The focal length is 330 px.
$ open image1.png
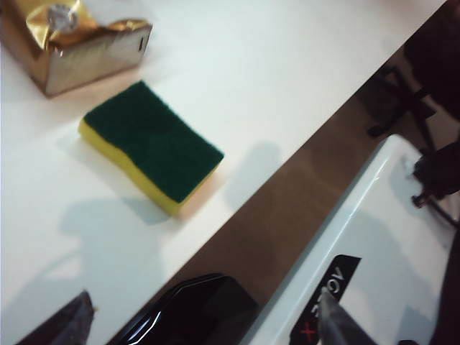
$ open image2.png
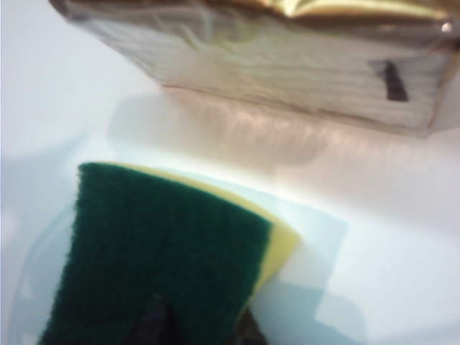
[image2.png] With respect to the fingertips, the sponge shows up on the left side of the frame.
